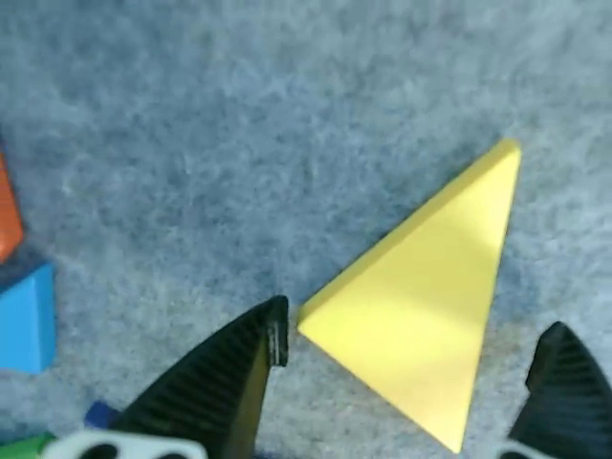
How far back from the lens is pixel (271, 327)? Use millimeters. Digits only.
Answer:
107
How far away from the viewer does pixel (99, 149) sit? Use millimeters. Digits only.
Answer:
104
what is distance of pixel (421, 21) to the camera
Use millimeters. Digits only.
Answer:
88
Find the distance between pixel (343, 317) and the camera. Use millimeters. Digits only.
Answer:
114
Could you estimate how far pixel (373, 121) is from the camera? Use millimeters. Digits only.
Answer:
97
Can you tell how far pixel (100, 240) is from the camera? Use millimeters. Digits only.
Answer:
115
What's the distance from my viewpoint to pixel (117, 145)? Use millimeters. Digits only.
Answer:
103
